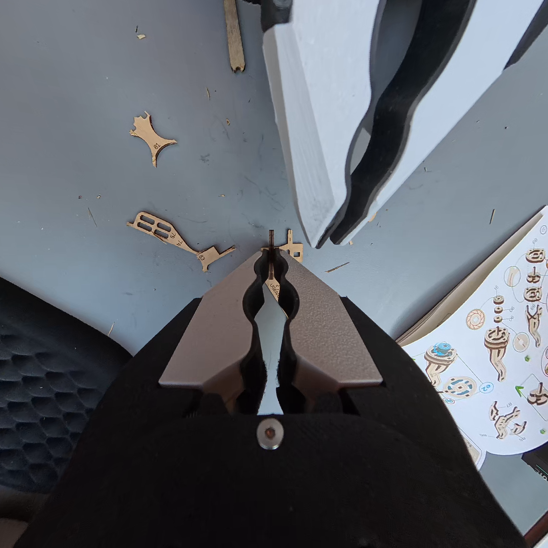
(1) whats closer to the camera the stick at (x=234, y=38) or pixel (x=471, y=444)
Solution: the stick at (x=234, y=38)
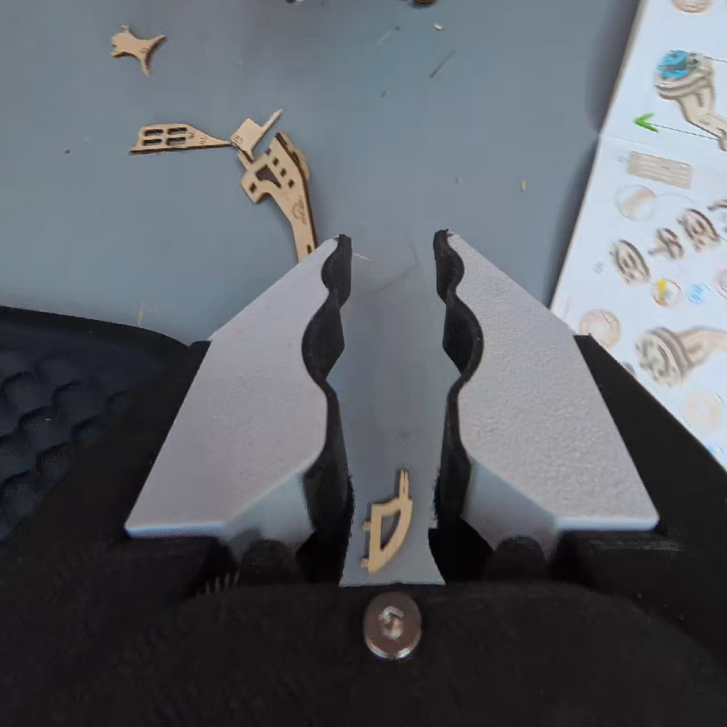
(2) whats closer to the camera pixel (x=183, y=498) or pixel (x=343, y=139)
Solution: pixel (x=183, y=498)
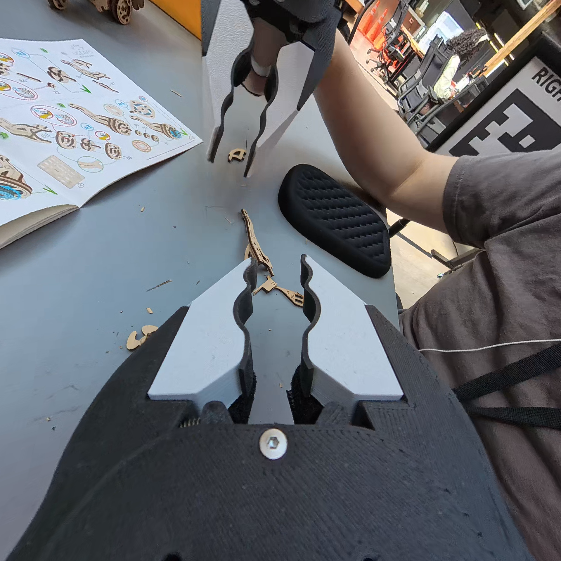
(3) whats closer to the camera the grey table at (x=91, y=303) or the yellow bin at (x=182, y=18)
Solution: the grey table
